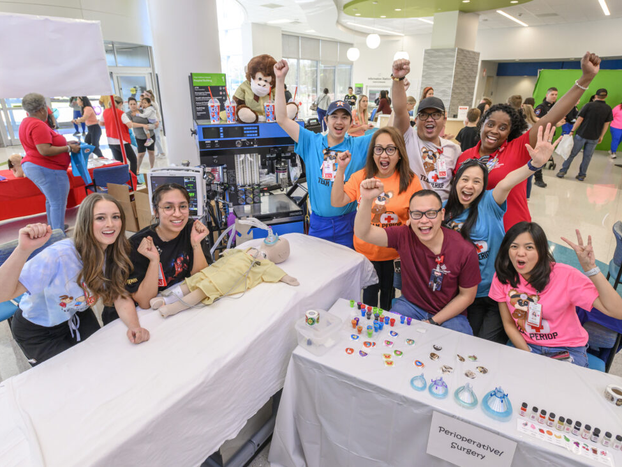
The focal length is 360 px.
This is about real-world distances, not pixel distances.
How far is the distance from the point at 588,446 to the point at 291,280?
4.40 feet

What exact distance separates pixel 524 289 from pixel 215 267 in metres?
1.55

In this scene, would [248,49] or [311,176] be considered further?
[248,49]

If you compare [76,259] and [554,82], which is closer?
[76,259]

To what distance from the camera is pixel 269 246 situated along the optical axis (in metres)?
2.14

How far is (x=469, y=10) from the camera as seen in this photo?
9.21 m

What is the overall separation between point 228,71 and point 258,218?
43.0ft

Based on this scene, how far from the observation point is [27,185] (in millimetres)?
4620

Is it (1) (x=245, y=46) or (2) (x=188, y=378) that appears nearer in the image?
(2) (x=188, y=378)

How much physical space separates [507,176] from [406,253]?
68 centimetres

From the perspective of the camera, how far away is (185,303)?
67.0 inches

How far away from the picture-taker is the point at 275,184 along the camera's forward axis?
11.3ft

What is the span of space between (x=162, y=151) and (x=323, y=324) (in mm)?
8477

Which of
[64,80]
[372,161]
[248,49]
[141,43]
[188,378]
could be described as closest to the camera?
[188,378]

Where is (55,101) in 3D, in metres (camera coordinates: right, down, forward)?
(-7.71, -3.99, 10.72)

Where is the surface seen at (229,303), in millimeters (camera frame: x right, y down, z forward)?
(-406, 348, 1781)

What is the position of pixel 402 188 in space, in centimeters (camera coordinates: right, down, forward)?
(56, -28, 220)

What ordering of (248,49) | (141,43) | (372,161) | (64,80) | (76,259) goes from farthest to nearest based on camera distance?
(248,49) → (141,43) → (64,80) → (372,161) → (76,259)

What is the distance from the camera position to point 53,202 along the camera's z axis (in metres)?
4.02

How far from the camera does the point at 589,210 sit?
5.42 metres

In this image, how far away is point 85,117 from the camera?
5.88m

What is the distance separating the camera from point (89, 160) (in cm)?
544

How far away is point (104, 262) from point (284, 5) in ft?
31.3
